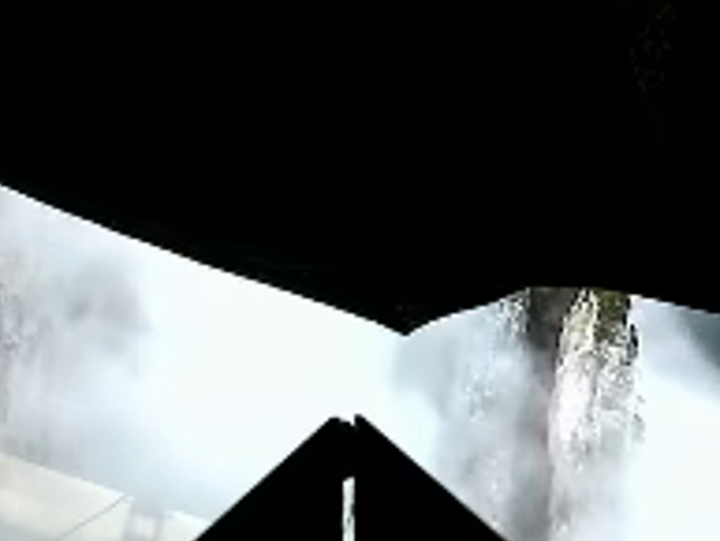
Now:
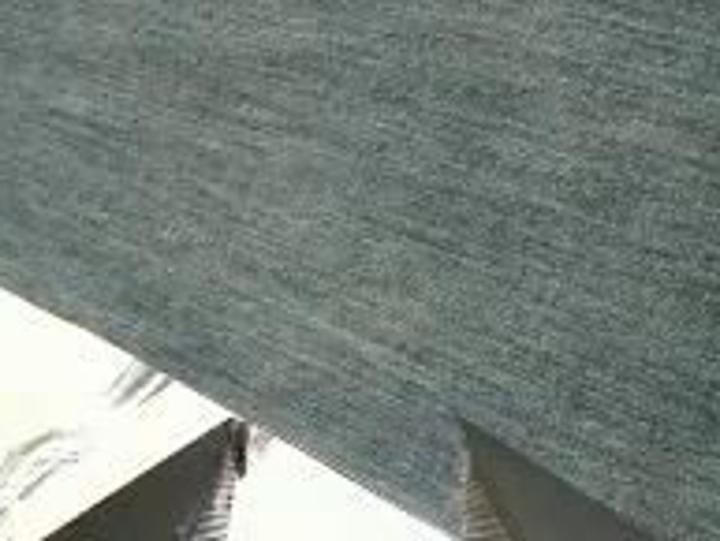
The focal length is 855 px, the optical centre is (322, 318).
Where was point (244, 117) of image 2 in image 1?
out of view
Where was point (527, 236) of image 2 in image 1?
out of view
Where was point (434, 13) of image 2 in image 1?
out of view
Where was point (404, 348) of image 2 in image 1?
out of view
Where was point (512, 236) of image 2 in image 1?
out of view
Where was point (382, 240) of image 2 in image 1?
out of view
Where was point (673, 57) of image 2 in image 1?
out of view
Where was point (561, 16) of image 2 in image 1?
out of view
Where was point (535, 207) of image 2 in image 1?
out of view
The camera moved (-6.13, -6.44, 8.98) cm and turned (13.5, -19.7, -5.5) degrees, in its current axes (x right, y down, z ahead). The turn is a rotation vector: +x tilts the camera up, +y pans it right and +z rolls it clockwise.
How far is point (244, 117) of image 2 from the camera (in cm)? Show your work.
Match in image 1: out of view, so can't triangulate
Estimated depth ≈ 41.4 cm
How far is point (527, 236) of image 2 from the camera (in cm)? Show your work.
Match in image 1: out of view, so can't triangulate
Estimated depth ≈ 35.3 cm
